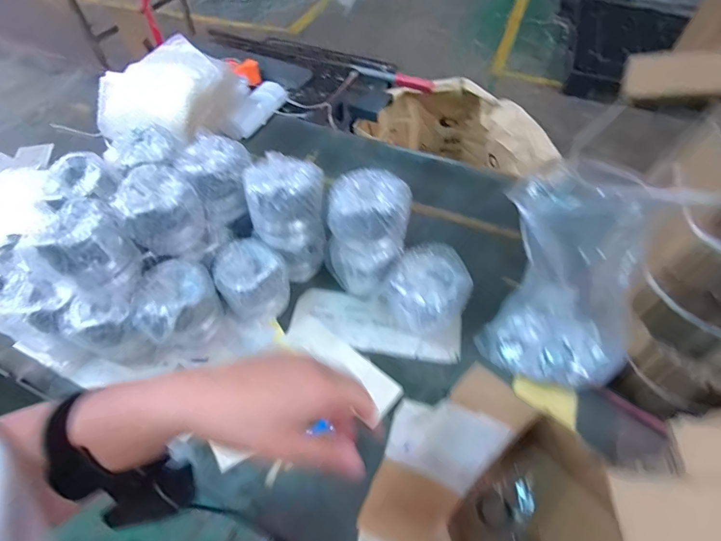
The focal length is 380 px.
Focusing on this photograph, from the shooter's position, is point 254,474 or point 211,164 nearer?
point 254,474

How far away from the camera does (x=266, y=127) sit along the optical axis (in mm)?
1032

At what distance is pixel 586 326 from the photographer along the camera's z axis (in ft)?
1.842

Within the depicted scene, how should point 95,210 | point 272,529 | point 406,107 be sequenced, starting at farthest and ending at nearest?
point 406,107
point 95,210
point 272,529

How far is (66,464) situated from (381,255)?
17.65 inches

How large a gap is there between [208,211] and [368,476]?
0.489m

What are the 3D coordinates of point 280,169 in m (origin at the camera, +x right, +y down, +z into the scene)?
(-0.128, -0.160, 0.613)

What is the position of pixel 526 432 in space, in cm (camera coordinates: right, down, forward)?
(21.9, 21.4, 50.8)

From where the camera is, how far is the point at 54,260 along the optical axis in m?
0.532

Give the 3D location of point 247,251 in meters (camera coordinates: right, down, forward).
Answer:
(-0.192, -0.032, 0.651)

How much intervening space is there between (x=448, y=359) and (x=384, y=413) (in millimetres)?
139

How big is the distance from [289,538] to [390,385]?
9.54 inches

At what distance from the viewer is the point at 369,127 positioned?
52.67 inches

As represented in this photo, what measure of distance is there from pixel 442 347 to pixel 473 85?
1.061 meters

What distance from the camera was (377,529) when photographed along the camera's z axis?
482mm

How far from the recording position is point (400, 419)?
0.573 meters

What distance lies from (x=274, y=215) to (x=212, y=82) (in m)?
0.495

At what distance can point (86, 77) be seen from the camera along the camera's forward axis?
1.167 m

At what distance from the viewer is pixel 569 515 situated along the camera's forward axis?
48.8 cm

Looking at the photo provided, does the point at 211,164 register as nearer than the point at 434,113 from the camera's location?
Yes

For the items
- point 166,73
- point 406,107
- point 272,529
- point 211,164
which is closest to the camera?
point 272,529

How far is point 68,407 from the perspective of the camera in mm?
264

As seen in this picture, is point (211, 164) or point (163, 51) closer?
point (211, 164)
